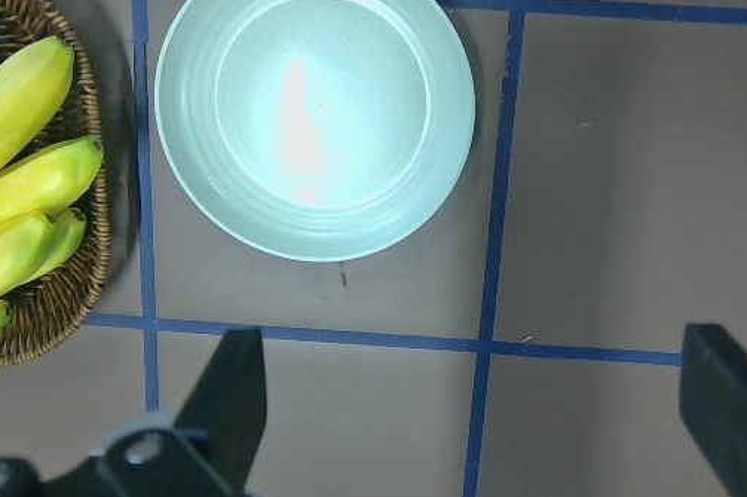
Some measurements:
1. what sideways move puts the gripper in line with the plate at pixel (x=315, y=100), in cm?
8.6 left
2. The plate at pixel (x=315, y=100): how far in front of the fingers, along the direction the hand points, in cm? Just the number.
29.3
